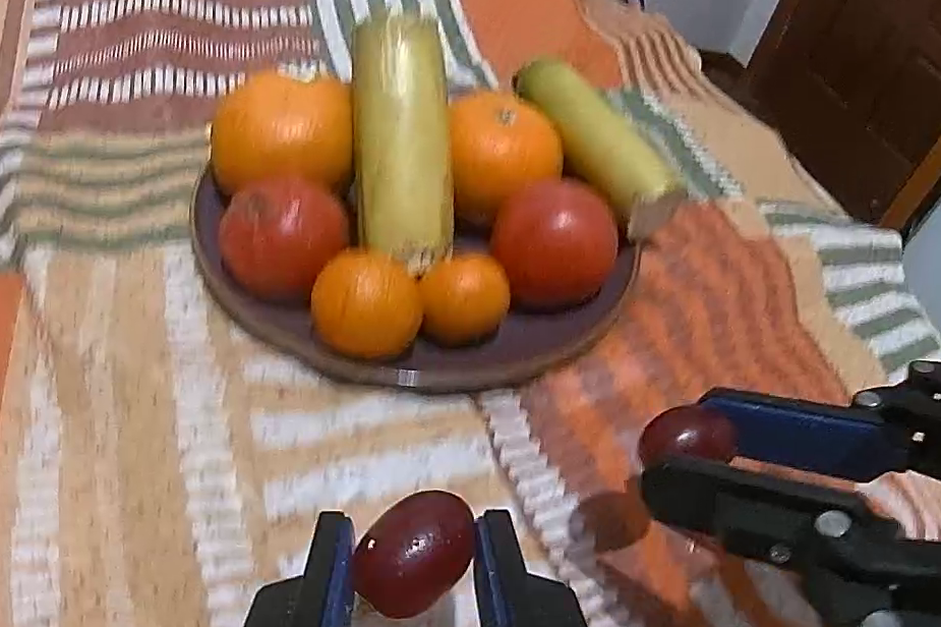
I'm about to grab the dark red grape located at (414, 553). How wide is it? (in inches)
0.7 inches

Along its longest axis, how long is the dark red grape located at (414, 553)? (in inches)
1.1 inches

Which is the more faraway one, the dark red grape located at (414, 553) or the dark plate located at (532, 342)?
The dark plate

